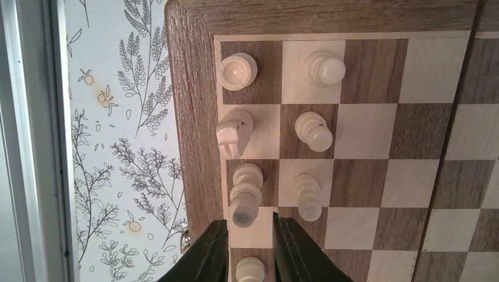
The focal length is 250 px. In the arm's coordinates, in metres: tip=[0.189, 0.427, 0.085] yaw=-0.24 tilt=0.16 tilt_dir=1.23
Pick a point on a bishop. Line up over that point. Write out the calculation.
Bishop: at (244, 200)
Where the gripper would land: (255, 207)
Error right in the image ~ -0.005 m
Error up in the image ~ 0.002 m
Image right, in the arm's axes = (cos(yaw), sin(yaw)) = (cos(-0.24), sin(-0.24)) = (0.971, -0.238)
Image up, in the arm's axes = (-sin(yaw), cos(yaw)) = (0.238, 0.971)
Move = error right * image right + error up * image up = -0.005 * (0.971, -0.238) + 0.002 * (0.238, 0.971) = (-0.004, 0.003) m
Goal = tip + move = (0.189, 0.427) + (-0.004, 0.003) = (0.185, 0.430) m
Length of the move = sqrt((-0.004)**2 + 0.003**2) = 0.005 m
Lined up already (within 0.02 m)? 0.005 < 0.02, so yes
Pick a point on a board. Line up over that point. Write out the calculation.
Board: at (194, 106)
Where the gripper would land: (255, 207)
Error right in the image ~ -0.032 m
Error up in the image ~ 0.041 m
Image right, in the arm's axes = (cos(yaw), sin(yaw)) = (cos(-0.24), sin(-0.24)) = (0.971, -0.238)
Image up, in the arm's axes = (-sin(yaw), cos(yaw)) = (0.238, 0.971)
Move = error right * image right + error up * image up = -0.032 * (0.971, -0.238) + 0.041 * (0.238, 0.971) = (-0.021, 0.047) m
Goal = tip + move = (0.189, 0.427) + (-0.021, 0.047) = (0.168, 0.474) m
Length of the move = sqrt((-0.021)**2 + 0.047**2) = 0.051 m
Lined up already (within 0.02 m)? 0.051 >= 0.02, so no
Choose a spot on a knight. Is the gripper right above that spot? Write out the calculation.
Knight: at (233, 133)
Where the gripper would land: (255, 207)
Error right in the image ~ -0.009 m
Error up in the image ~ 0.035 m
Image right, in the arm's axes = (cos(yaw), sin(yaw)) = (cos(-0.24), sin(-0.24)) = (0.971, -0.238)
Image up, in the arm's axes = (-sin(yaw), cos(yaw)) = (0.238, 0.971)
Move = error right * image right + error up * image up = -0.009 * (0.971, -0.238) + 0.035 * (0.238, 0.971) = (0.000, 0.036) m
Goal = tip + move = (0.189, 0.427) + (0.000, 0.036) = (0.189, 0.463) m
Length of the move = sqrt(0.000**2 + 0.036**2) = 0.036 m
Lined up (within 0.02 m)? 0.036 >= 0.02, so no
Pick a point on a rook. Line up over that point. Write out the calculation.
Rook: at (236, 70)
Where the gripper would land: (255, 207)
Error right in the image ~ -0.007 m
Error up in the image ~ 0.058 m
Image right, in the arm's axes = (cos(yaw), sin(yaw)) = (cos(-0.24), sin(-0.24)) = (0.971, -0.238)
Image up, in the arm's axes = (-sin(yaw), cos(yaw)) = (0.238, 0.971)
Move = error right * image right + error up * image up = -0.007 * (0.971, -0.238) + 0.058 * (0.238, 0.971) = (0.007, 0.058) m
Goal = tip + move = (0.189, 0.427) + (0.007, 0.058) = (0.196, 0.485) m
Length of the move = sqrt(0.007**2 + 0.058**2) = 0.058 m
Lined up already (within 0.02 m)? 0.058 >= 0.02, so no
